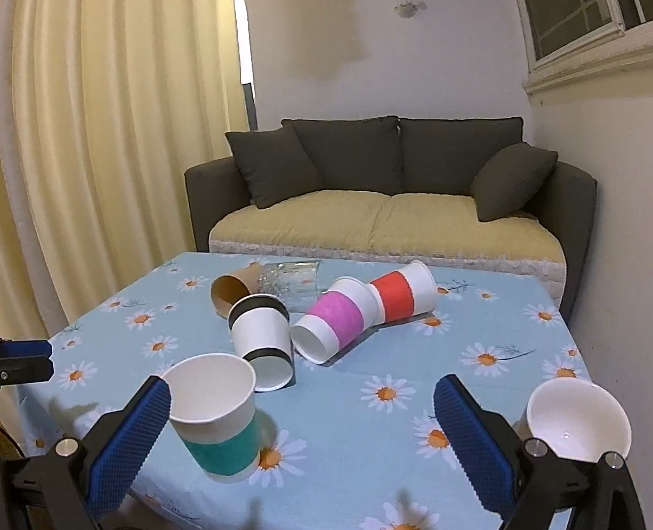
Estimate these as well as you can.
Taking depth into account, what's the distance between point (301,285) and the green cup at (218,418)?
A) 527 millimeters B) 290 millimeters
B)
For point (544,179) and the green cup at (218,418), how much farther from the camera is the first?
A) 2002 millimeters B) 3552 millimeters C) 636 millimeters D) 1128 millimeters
C)
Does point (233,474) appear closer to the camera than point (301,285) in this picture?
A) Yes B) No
A)
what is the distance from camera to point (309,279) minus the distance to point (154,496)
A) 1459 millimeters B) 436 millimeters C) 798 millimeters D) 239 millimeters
D)
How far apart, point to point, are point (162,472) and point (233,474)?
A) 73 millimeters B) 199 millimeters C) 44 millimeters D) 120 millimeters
A)
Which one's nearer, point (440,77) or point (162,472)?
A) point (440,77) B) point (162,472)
B)
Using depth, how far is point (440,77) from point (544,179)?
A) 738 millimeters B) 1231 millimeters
A)
